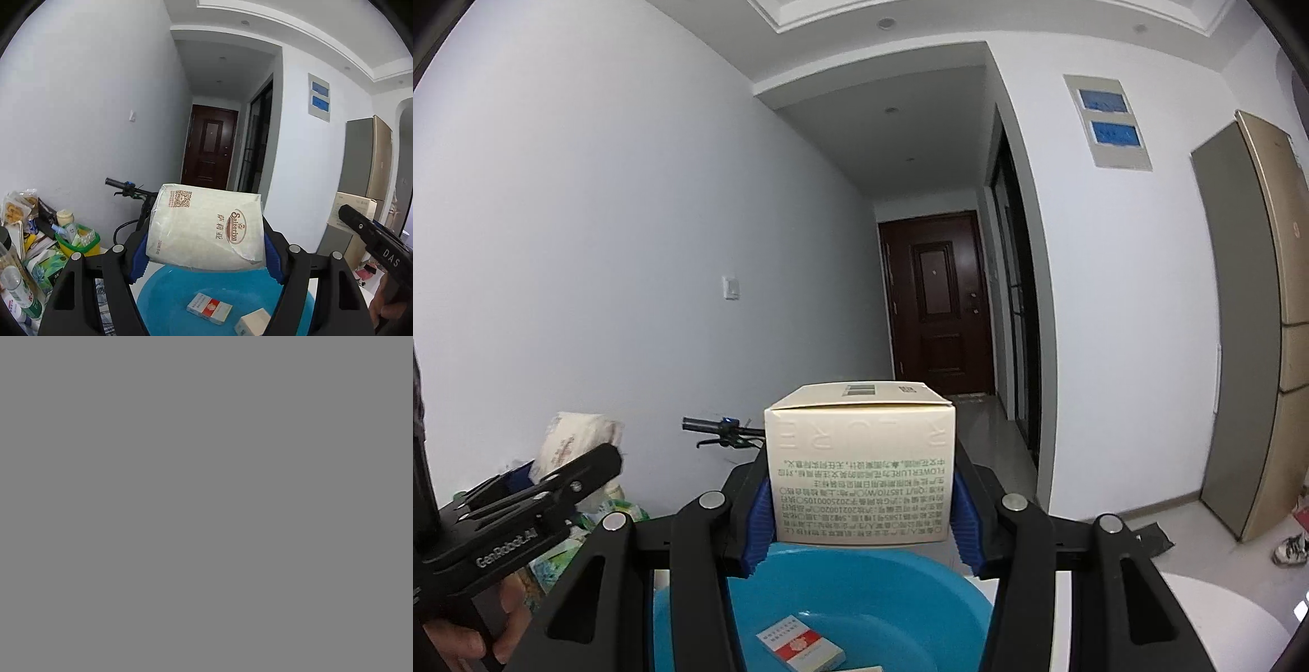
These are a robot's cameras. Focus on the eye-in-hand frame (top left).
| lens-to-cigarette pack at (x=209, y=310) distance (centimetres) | 25 |
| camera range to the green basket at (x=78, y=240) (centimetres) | 27 |
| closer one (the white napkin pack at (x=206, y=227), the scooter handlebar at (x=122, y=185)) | white napkin pack |
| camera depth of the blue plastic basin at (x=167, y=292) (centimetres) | 25 |
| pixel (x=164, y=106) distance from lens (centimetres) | 179 |
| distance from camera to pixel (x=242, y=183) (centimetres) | 294 |
